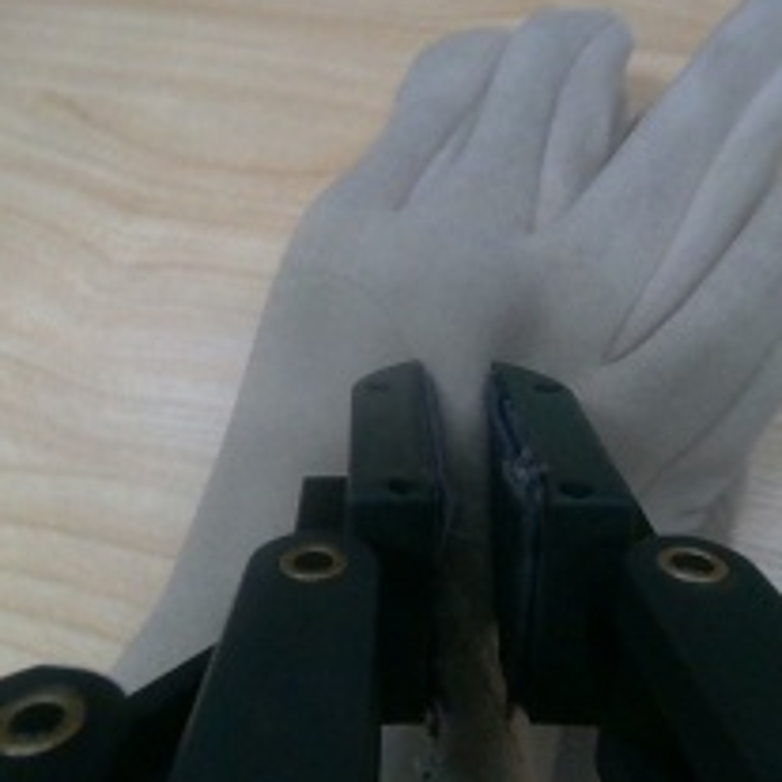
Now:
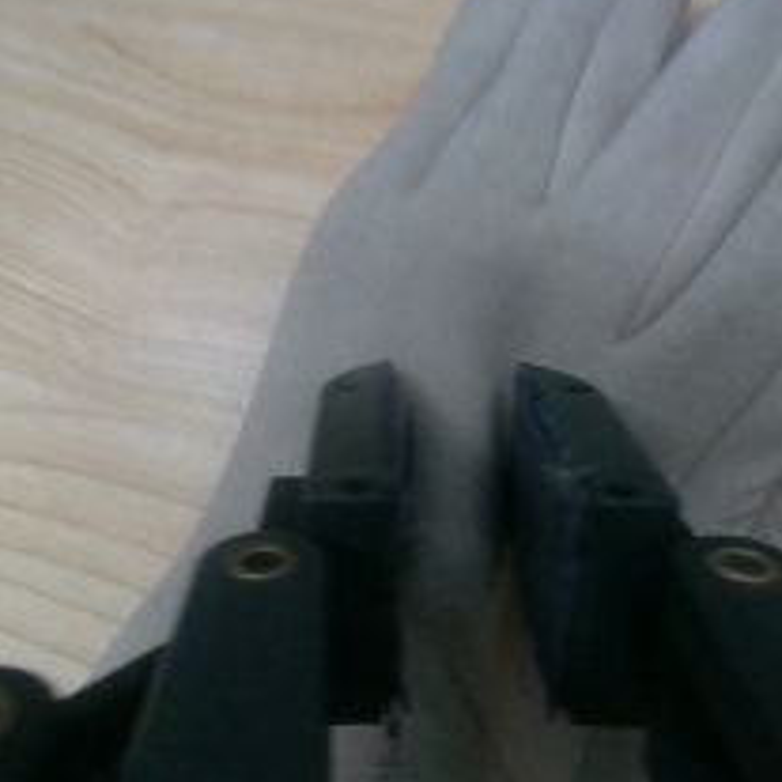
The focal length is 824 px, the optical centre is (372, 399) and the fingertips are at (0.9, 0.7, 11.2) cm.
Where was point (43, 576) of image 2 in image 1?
[24, 632]
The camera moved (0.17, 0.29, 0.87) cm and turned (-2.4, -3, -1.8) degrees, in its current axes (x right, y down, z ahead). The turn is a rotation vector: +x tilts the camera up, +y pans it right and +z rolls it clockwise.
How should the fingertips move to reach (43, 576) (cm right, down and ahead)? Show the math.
Match in image 1: (24, 632)
Lens distortion: small
Without the rotation = (24, 632) rotated by (2.4, 3, 1.8) degrees = (71, 581)
Disparity in x = 71 − 43 = 28 px
Pixels from centre = 71 − 372 = -301 px
Depth = (focal length × move right − pixels from centre × move ahead) ÷ disparity = (824 × 0.17 − (-301) × 0.87) ÷ 28 = (140.08 − (-261.87)) ÷ 28 = 401.95 ÷ 28 = 14.4 cm
Right of the camera = (x − centre x) × depth ÷ focal length = (43 − 372) × 14.4 ÷ 824 = -5.7 cm
Down from the camera = (y − centre y) × depth ÷ focal length = (576 − 399) × 14.4 ÷ 824 = 3.1 cm
From the fingertips = (right, down, depth) − fingertips = (-5.7, 3.1, 14.4) − (0.9, 0.7, 11.2) = (-6.6, 2.4, 3.2) cm
Would closing now pinch that exact spot? no
